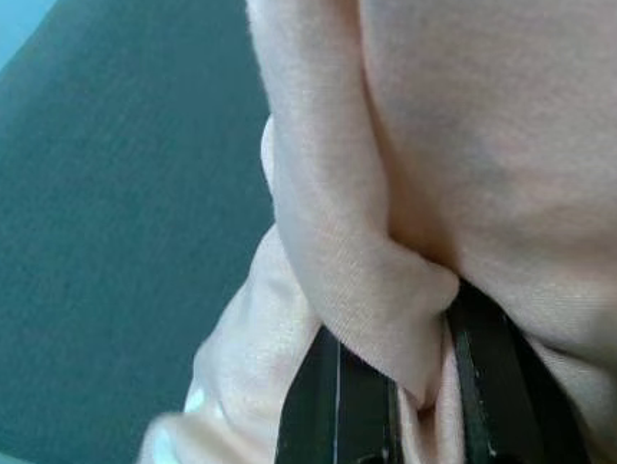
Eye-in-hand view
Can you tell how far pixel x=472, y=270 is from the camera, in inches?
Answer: 2.9 in, roughly.
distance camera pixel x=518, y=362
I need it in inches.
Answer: Estimated at 2.9 in.
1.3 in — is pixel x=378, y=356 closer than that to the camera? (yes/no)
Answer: no
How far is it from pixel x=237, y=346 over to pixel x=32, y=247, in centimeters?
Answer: Estimated: 26.5 cm.
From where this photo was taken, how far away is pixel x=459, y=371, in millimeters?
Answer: Pixel x=459, y=371 sits about 72 mm away.
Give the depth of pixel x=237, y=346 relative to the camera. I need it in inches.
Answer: It's roughly 4.6 in from the lens.
